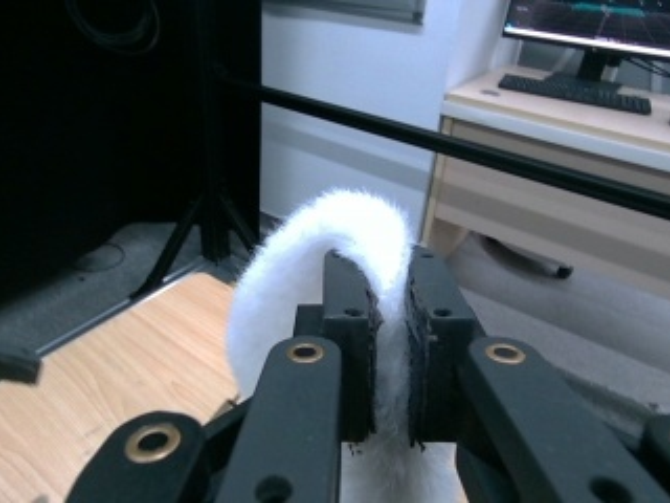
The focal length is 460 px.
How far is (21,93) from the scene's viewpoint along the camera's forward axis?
125.1 cm

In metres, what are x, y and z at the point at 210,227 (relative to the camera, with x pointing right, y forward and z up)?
(-0.464, 1.704, 0.090)

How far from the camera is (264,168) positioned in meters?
1.849

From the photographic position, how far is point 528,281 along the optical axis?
179.0cm

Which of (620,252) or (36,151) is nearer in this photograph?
(620,252)

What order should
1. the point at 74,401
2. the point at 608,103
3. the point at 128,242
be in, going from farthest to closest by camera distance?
the point at 128,242
the point at 608,103
the point at 74,401

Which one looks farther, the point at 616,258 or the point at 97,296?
the point at 97,296

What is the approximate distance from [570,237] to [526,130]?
0.346 meters

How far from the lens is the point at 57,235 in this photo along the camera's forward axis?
1.539m

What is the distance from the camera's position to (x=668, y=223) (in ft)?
3.782

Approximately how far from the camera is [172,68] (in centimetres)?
160.9

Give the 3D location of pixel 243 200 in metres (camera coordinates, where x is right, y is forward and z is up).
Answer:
(-0.332, 1.667, 0.188)

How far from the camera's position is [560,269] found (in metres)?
1.812

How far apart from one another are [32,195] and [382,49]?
1.153m

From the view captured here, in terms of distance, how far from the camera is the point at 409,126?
43.77 inches

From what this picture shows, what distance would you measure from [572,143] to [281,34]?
951 millimetres

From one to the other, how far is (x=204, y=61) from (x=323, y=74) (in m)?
0.369
